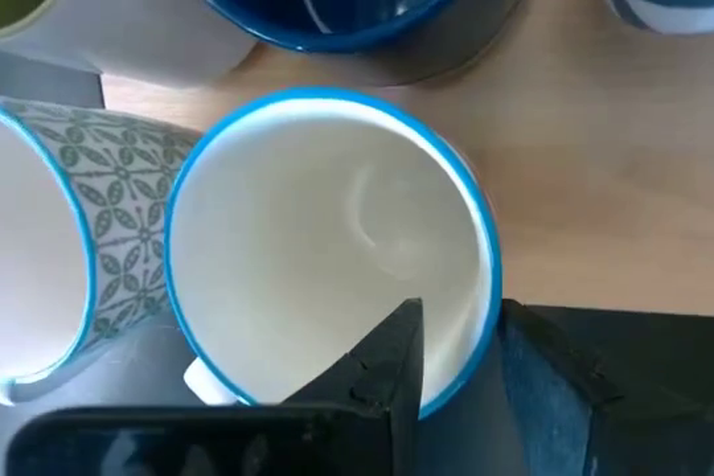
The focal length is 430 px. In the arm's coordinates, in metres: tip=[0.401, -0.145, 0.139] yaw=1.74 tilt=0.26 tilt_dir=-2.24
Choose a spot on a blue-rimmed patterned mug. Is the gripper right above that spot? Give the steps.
Blue-rimmed patterned mug: pixel (61, 265)
Spot straight below the gripper: (461, 316)
Offset right in the image ~ -0.140 m
Offset up in the image ~ 0.005 m
Image right, in the arm's axes = (cos(yaw), sin(yaw)) = (cos(1.74), sin(1.74)) = (-0.168, 0.986)
Image up, in the arm's axes = (-sin(yaw), cos(yaw)) = (-0.986, -0.168)
Move = offset right * image right + offset up * image up = -0.140 * (-0.168, 0.986) + 0.005 * (-0.986, -0.168) = (0.019, -0.139) m
Goal = tip + move = (0.401, -0.145) + (0.019, -0.139) = (0.420, -0.284) m
Distance to move = sqrt(0.019**2 + (-0.139)**2) = 0.140 m
Lined up (within 0.02 m)? 0.140 >= 0.02, so no
